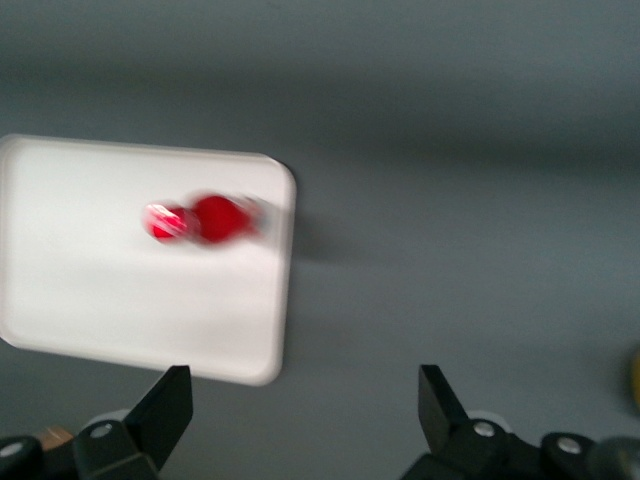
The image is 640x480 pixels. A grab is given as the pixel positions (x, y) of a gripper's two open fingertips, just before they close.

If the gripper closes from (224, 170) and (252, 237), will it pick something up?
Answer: No

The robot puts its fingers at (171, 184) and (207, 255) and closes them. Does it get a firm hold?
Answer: Yes

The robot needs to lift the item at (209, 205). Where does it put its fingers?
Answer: [[177, 183], [207, 254]]

